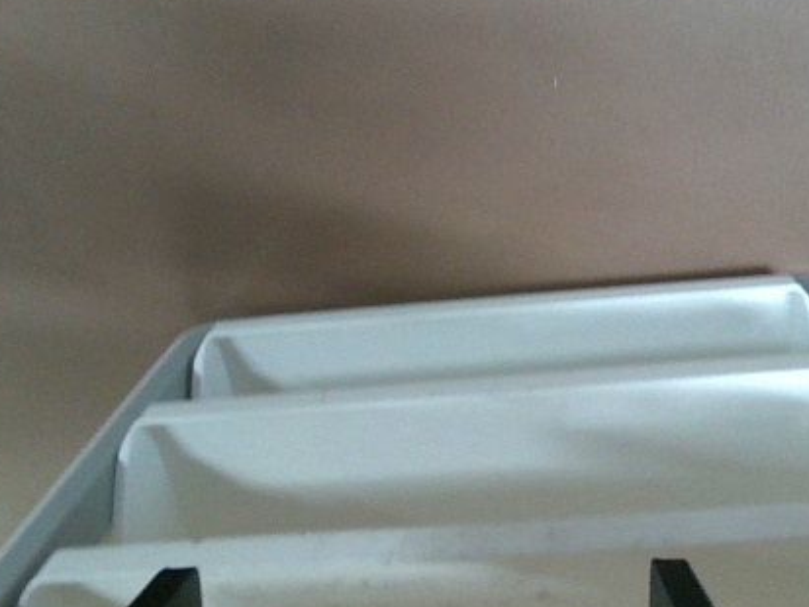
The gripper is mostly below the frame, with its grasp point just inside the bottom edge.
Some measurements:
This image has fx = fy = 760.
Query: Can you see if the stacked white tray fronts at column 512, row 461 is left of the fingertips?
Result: no
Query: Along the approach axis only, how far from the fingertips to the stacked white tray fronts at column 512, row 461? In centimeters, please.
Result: around 9.8 centimeters
